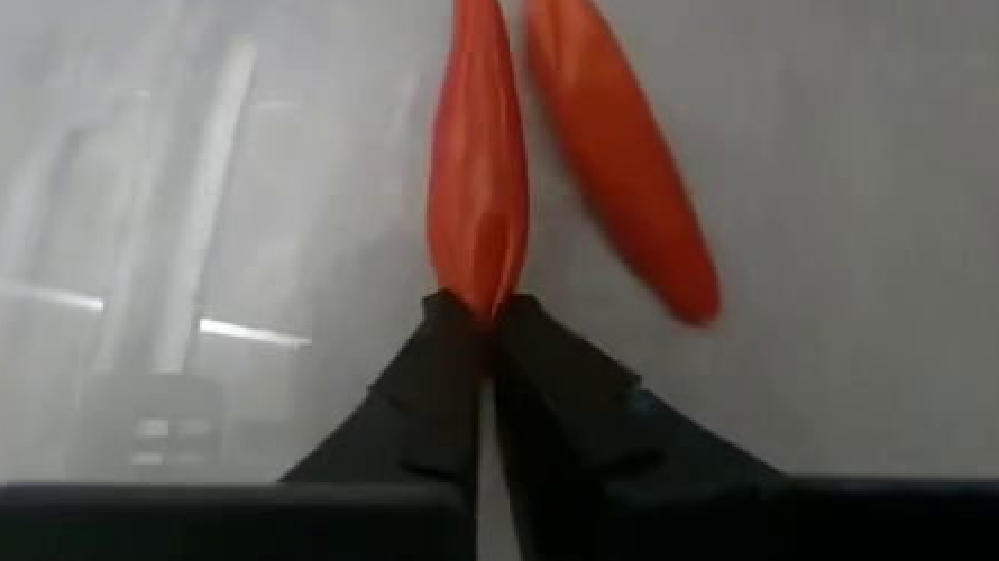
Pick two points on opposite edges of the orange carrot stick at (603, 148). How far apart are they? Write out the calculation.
Physical size ≈ 1.3 cm
Edges: (568, 165), (656, 124)
Apparent size = √((656 − 568)² + (165 − 124)²) = 97 px
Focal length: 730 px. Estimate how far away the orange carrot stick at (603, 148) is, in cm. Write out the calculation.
Distance from the camera = focal length × physical size ÷ apparent size = 730 × 1.3 ÷ 97 = 9.8 cm
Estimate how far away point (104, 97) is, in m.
0.110
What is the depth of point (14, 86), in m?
0.110
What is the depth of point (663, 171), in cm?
9.9
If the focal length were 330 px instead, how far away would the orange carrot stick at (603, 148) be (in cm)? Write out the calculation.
Distance from the camera = focal length × physical size ÷ apparent size = 330 × 1.3 ÷ 97 = 4.4 cm
